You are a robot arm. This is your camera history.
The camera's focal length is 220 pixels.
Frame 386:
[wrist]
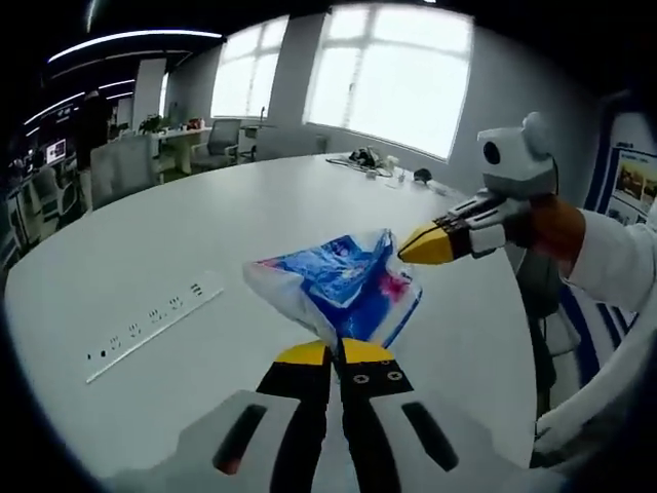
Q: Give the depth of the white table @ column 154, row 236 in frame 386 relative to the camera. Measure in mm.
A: 350 mm.
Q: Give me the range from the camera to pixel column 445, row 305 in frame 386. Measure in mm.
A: 358 mm.
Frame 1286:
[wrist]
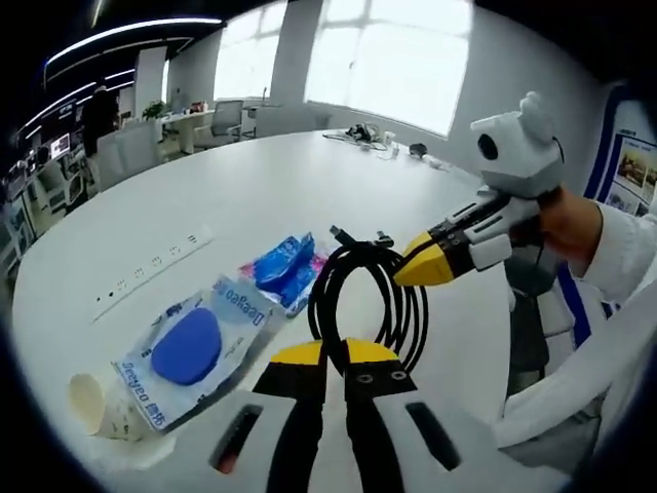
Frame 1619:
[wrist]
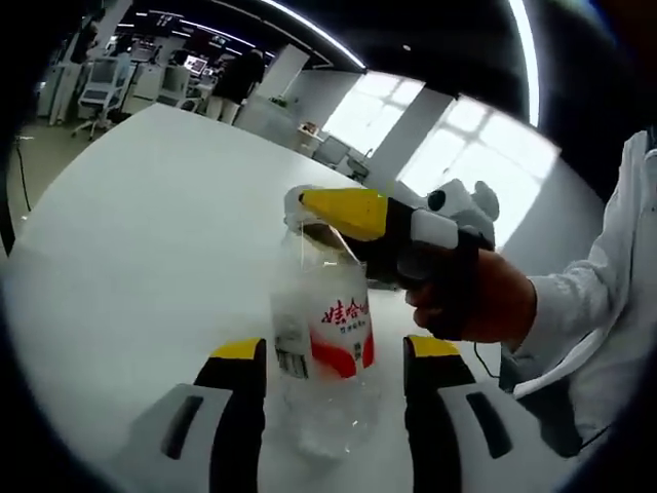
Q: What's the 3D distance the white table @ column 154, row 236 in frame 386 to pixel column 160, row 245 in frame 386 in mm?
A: 50 mm.
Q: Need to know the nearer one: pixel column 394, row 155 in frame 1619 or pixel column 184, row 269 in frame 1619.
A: Pixel column 184, row 269 in frame 1619.
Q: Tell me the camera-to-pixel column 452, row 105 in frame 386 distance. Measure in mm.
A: 1498 mm.
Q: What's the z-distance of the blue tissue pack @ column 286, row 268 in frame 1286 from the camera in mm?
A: 299 mm.
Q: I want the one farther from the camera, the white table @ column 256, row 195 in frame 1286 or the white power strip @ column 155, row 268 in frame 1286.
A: The white table.
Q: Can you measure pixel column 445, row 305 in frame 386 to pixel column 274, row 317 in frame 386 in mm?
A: 301 mm.
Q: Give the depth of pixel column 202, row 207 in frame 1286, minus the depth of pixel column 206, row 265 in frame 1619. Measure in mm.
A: 240 mm.
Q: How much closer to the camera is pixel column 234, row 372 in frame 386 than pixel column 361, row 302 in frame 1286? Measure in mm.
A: 114 mm.
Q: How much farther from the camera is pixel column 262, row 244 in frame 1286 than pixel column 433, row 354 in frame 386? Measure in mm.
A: 106 mm.
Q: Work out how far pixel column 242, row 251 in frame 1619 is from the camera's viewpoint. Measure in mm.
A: 241 mm.
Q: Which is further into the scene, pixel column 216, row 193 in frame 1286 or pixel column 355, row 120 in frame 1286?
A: Pixel column 355, row 120 in frame 1286.
